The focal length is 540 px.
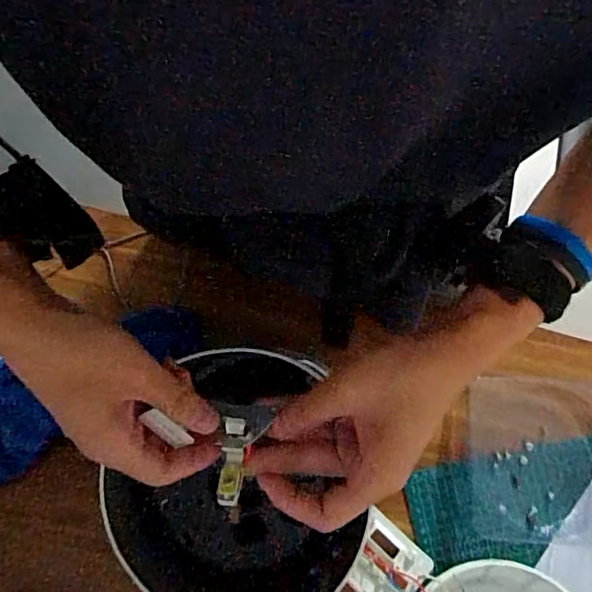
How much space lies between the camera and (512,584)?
560 mm

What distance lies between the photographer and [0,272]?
30.2cm

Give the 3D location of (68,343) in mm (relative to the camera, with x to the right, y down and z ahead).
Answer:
(-134, 28, 315)

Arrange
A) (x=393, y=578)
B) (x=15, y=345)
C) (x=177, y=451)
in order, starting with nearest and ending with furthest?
(x=15, y=345), (x=177, y=451), (x=393, y=578)

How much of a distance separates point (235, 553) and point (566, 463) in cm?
39.6

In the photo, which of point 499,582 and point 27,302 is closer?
point 27,302

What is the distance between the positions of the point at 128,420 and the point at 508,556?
18.00 inches

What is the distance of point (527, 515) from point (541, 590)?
0.07 metres

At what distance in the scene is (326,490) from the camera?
0.32 meters

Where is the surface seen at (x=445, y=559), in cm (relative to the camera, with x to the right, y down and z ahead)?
(15.8, 27.9, 56.7)

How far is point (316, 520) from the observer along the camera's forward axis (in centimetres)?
32.0

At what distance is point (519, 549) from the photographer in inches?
22.62

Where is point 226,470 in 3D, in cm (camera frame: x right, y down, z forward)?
(-4.5, 11.2, 34.3)

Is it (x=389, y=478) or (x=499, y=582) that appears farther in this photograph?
(x=499, y=582)

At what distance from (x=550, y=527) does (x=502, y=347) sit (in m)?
0.37

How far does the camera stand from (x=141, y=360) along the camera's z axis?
1.072 feet

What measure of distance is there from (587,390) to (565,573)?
20.2 centimetres

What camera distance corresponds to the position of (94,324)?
322 mm

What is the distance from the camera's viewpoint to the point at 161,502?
0.43 metres

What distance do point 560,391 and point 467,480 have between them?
0.15m

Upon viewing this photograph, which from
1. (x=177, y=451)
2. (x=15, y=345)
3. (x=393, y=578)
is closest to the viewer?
(x=15, y=345)

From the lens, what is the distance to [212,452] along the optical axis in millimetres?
347

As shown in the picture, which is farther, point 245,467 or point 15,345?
point 245,467
